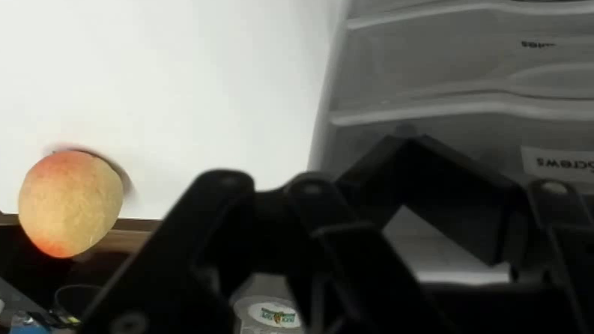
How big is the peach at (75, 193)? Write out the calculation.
Real size ≈ 7.6 cm
Opposite edges: (31, 238), (106, 163)
Size in pixels = √((106 − 31)² + (238 − 163)²) = 106 px
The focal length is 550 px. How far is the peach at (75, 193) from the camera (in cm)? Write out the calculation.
Depth = focal length × real size ÷ size in pixels = 550 × 7.6 ÷ 106 = 39.4 cm
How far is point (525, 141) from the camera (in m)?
0.17
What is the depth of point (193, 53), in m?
0.34
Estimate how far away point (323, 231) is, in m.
0.10
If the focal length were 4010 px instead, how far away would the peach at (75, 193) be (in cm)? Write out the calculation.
Depth = focal length × real size ÷ size in pixels = 4010 × 7.6 ÷ 106 = 287.5 cm
